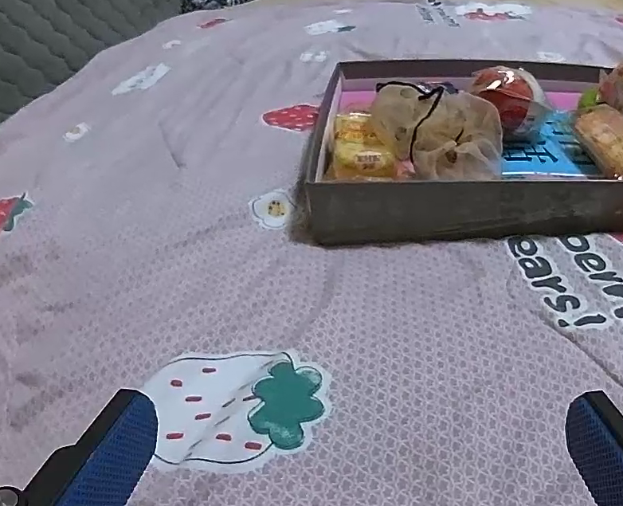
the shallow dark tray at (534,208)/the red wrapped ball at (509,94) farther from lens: red wrapped ball
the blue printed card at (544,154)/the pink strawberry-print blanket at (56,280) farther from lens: blue printed card
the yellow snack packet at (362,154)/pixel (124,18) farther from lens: pixel (124,18)
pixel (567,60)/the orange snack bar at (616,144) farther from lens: pixel (567,60)
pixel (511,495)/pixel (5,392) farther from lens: pixel (5,392)
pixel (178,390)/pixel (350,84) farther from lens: pixel (350,84)
